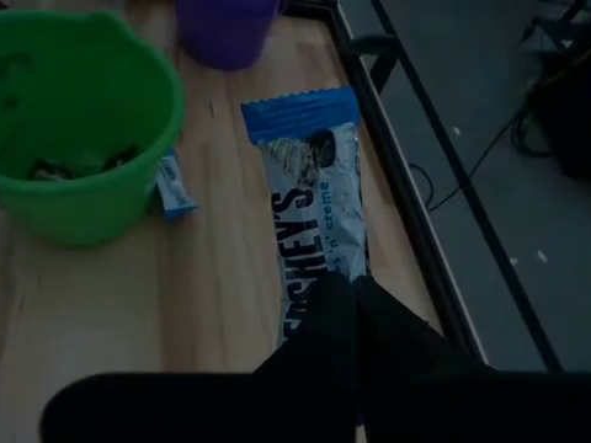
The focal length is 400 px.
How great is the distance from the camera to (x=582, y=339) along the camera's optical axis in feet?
5.083

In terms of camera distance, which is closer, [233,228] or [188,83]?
[233,228]

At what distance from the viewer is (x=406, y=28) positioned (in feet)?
7.867

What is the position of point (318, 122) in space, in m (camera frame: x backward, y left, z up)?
(-0.114, -0.007, 0.028)

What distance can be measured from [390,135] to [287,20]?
259mm

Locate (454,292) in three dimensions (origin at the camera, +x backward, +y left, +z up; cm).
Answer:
(-42.4, -17.3, -7.7)

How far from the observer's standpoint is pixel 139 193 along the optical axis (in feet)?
1.043

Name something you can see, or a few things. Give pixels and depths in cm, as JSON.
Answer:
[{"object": "light blue-and-white candy bar", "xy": [309, 185], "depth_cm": 11.2}]

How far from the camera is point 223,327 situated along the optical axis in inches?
14.00

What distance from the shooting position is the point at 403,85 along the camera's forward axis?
2.094 meters

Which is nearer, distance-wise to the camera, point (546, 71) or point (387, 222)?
point (387, 222)

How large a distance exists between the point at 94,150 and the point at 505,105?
243.2 cm

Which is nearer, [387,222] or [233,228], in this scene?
[233,228]

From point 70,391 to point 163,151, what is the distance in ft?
0.845

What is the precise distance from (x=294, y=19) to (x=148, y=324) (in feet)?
1.669

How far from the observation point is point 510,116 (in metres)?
2.218

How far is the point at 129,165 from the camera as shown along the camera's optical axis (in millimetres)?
260

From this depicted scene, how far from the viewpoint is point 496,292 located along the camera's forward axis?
155.6 cm
